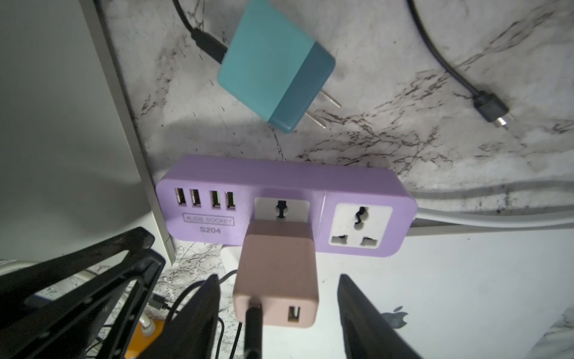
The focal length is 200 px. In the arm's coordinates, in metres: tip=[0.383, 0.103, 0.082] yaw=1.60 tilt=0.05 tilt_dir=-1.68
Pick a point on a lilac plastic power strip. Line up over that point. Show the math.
Lilac plastic power strip: pixel (326, 185)
Going straight down, the gripper lands at: (281, 289)
Gap right in the picture ≈ 0.024 m
Gap up in the picture ≈ 0.029 m
Picture right, in the arm's axes = (cos(yaw), sin(yaw)) = (cos(1.60), sin(1.60)) = (-0.029, 1.000)
Picture up, in the arm's axes = (-sin(yaw), cos(yaw)) = (-1.000, -0.029)
Move = gap right × picture right + gap up × picture up = 0.024 × (-0.029, 1.000) + 0.029 × (-1.000, -0.029) = (-0.030, 0.023) m
Goal = tip + move = (0.383, 0.103) + (-0.030, 0.023) = (0.353, 0.126) m
Length of the move = √((-0.030)² + 0.023²) = 0.038 m
Lined up before the move (within 0.02 m)? 0.038 ≥ 0.02, so no
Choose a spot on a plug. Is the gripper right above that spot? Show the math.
Plug: pixel (276, 281)
Going straight down, the gripper lands at: (281, 289)
Gap right in the picture ≈ -0.003 m
Gap up in the picture ≈ 0.003 m
Picture right, in the arm's axes = (cos(yaw), sin(yaw)) = (cos(1.60), sin(1.60)) = (-0.029, 1.000)
Picture up, in the arm's axes = (-sin(yaw), cos(yaw)) = (-1.000, -0.029)
Move = gap right × picture right + gap up × picture up = -0.003 × (-0.029, 1.000) + 0.003 × (-1.000, -0.029) = (-0.003, -0.003) m
Goal = tip + move = (0.383, 0.103) + (-0.003, -0.003) = (0.380, 0.100) m
Length of the move = √((-0.003)² + (-0.003)²) = 0.004 m
Lined up (within 0.02 m)? 0.004 < 0.02, so yes
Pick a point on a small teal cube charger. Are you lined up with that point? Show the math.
Small teal cube charger: pixel (276, 70)
Going straight down, the gripper lands at: (281, 289)
Gap right in the picture ≈ -0.005 m
Gap up in the picture ≈ 0.086 m
Picture right, in the arm's axes = (cos(yaw), sin(yaw)) = (cos(1.60), sin(1.60)) = (-0.029, 1.000)
Picture up, in the arm's axes = (-sin(yaw), cos(yaw)) = (-1.000, -0.029)
Move = gap right × picture right + gap up × picture up = -0.005 × (-0.029, 1.000) + 0.086 × (-1.000, -0.029) = (-0.086, -0.007) m
Goal = tip + move = (0.383, 0.103) + (-0.086, -0.007) = (0.297, 0.096) m
Length of the move = √((-0.086)² + (-0.007)²) = 0.086 m
Lined up (within 0.02 m)? 0.086 ≥ 0.02, so no
